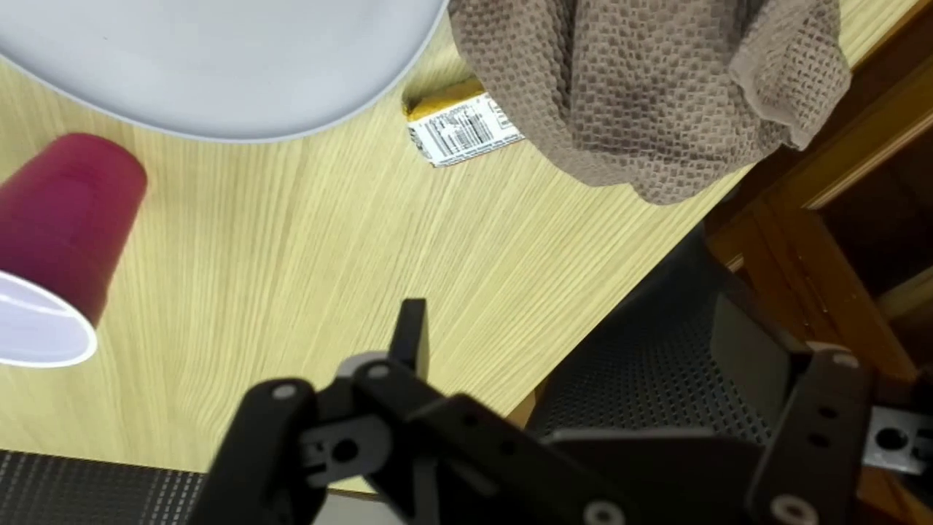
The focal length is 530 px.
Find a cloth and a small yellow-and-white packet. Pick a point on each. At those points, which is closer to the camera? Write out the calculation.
Cloth: at (649, 95), depth ~ 22.4 cm
Small yellow-and-white packet: at (467, 128), depth ~ 29.4 cm
Compare the depths: 22.4 < 29.4
Answer: cloth
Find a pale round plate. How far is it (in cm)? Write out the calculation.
Position in the image: (218, 57)
Opposite edges: (22, 71), (404, 71)
Size in pixels = 404 - 22 = 382 px
Physical size ~ 19.6 cm
Depth = focal length * physical size / size in pixels = 530 * 19.6 / 382 = 27.2 cm
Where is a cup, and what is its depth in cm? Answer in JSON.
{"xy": [70, 212], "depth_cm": 28.6}
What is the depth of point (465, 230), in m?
0.39
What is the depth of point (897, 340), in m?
0.85
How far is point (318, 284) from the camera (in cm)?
43.9
